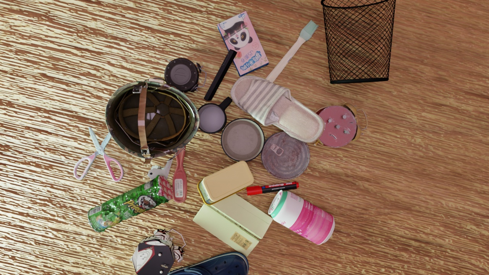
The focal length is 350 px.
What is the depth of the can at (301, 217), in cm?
94.4
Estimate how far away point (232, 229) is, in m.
0.94
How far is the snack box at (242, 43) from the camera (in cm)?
95.5
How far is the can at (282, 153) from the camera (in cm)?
96.0
